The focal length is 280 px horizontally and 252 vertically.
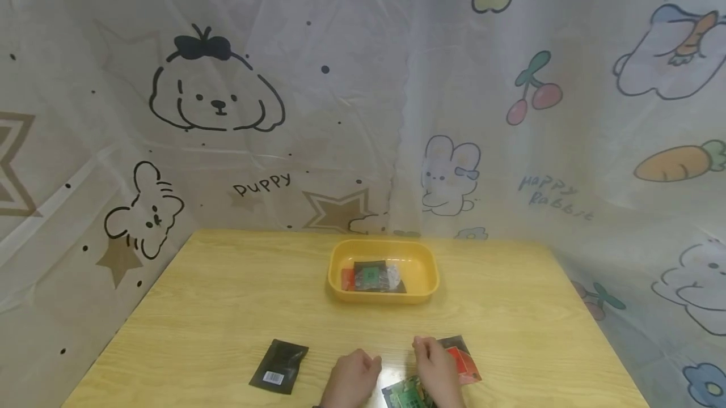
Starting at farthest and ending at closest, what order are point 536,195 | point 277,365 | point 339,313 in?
point 536,195 → point 339,313 → point 277,365

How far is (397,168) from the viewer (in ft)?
2.044

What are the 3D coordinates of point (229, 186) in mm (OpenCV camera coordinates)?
(-333, -48, 670)

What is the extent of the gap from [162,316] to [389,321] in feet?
1.587

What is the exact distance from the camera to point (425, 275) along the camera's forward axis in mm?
687

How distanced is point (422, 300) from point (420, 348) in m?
0.177

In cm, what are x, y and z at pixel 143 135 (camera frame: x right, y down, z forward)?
(-44.9, -15.2, 56.1)

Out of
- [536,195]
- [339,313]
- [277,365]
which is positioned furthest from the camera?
[536,195]

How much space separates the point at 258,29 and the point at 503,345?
77.8cm

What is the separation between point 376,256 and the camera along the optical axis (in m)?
0.707

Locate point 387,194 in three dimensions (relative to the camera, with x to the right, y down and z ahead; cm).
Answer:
(4.5, -2.6, 68.8)

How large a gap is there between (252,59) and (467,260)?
2.261 ft

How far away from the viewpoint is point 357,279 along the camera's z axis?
67.1cm

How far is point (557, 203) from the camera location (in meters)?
0.694

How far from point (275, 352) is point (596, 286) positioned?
2.551 feet

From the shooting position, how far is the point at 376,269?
2.284 ft

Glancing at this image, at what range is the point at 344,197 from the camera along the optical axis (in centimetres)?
69.9

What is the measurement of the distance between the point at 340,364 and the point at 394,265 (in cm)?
29.3

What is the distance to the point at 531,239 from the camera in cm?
79.7

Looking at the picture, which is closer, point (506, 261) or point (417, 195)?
point (417, 195)

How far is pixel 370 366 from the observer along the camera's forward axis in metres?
0.470

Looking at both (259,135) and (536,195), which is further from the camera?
(536,195)

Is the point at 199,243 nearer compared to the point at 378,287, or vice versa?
the point at 378,287
